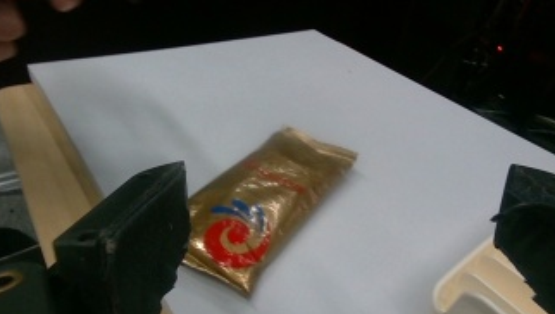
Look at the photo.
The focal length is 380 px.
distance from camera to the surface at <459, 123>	514 mm
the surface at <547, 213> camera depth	72 mm
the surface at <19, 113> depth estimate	462 mm
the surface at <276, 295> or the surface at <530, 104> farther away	the surface at <530, 104>
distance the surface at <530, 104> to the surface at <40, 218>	1908 mm
